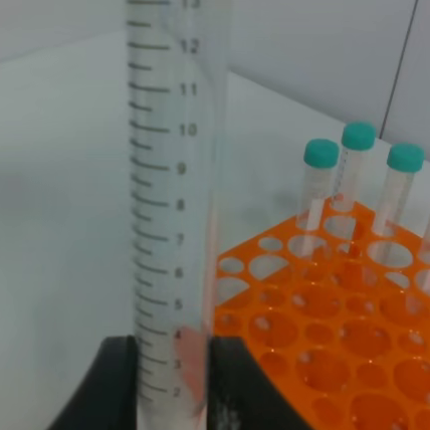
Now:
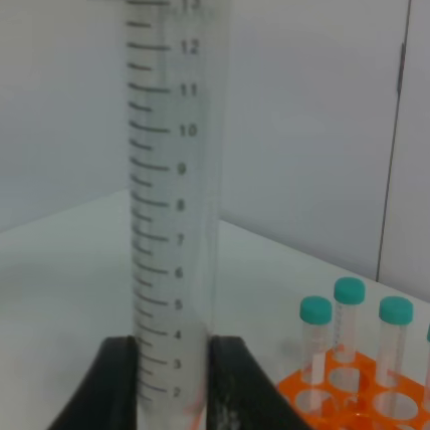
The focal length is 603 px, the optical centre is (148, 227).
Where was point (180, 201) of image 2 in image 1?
moved
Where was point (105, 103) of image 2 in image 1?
out of view
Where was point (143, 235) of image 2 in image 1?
moved
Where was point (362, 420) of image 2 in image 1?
[353, 267]
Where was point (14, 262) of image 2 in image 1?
[0, 97]
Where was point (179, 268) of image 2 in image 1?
moved
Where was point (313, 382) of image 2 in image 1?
[308, 228]
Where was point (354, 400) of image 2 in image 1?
[346, 249]
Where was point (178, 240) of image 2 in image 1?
moved
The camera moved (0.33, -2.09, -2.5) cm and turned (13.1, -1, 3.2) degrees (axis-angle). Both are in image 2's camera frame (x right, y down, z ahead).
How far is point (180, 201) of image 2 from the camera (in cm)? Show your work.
Same point in image 1: it moved, so can't triangulate
Estimated depth: about 10.0 cm
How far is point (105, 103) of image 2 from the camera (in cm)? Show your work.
Same point in image 1: out of view, so can't triangulate
Estimated depth: about 87.4 cm
